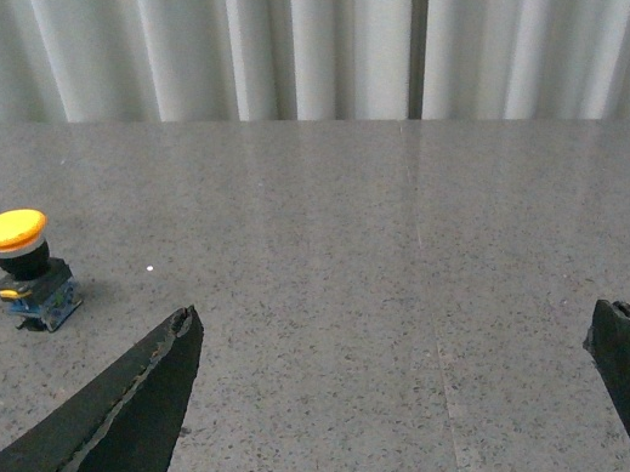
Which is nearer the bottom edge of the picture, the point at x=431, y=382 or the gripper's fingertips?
the point at x=431, y=382

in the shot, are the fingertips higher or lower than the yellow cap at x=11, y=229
lower

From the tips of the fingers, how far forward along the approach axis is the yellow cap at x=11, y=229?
16.9 centimetres

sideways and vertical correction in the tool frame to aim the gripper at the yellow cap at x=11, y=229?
left by 20.9 centimetres, down by 8.6 centimetres

